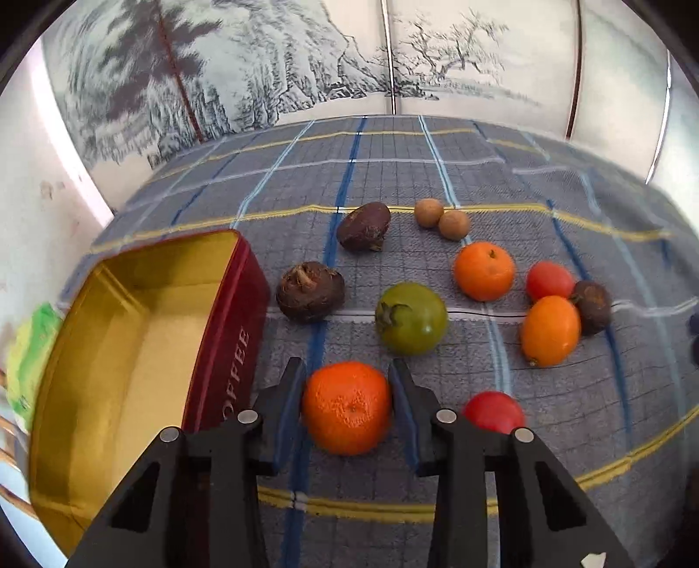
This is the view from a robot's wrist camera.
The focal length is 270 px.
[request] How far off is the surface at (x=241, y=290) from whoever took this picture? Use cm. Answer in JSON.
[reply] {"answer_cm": 13.6}
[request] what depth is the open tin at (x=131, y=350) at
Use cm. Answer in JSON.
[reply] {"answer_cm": 16.3}
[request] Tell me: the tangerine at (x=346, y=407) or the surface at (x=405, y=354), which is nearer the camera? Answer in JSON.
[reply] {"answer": "tangerine at (x=346, y=407)"}
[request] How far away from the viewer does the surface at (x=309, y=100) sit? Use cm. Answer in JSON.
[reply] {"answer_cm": 50.0}
